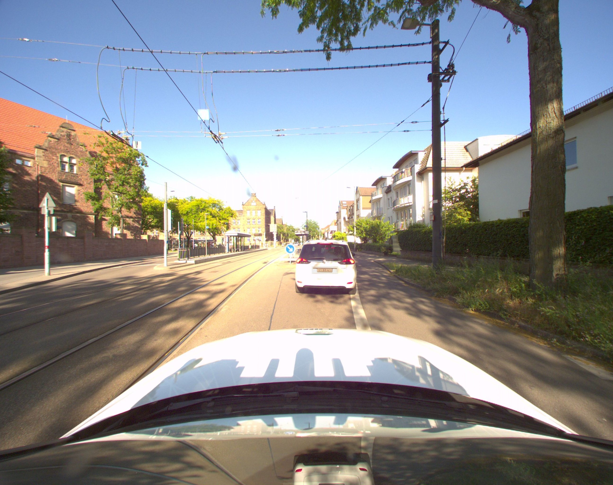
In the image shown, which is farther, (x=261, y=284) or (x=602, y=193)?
(x=602, y=193)

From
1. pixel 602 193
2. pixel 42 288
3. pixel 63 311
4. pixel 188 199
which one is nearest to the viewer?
pixel 63 311

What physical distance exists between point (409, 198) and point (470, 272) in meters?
21.6

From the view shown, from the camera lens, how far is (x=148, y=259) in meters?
24.9

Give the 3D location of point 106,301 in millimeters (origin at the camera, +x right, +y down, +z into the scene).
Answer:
(-5734, 1671, 6445)

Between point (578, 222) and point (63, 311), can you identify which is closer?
point (63, 311)

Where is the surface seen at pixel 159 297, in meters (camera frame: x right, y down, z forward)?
(-4.42, 1.62, 6.69)

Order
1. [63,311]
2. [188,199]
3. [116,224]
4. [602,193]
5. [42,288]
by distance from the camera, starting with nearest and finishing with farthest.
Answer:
[63,311] < [42,288] < [602,193] < [116,224] < [188,199]

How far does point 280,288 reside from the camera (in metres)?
7.75

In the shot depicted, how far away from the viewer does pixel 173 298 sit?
260 inches

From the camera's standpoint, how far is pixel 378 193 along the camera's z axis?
131 ft

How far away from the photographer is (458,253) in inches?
473

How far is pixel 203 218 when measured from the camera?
5211 centimetres

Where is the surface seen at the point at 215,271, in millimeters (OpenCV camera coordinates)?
(-5342, 1696, 12887)

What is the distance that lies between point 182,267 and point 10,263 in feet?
33.4

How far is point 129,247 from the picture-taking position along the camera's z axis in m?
26.2

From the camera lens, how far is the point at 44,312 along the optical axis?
5.51 meters

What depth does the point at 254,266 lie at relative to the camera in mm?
15298

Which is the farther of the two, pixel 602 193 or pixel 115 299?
pixel 602 193

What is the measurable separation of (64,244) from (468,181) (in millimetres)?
36604

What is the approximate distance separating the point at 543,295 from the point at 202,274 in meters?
12.3

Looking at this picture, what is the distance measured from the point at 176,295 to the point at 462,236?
12.7 m

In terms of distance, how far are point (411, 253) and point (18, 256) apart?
2673 centimetres
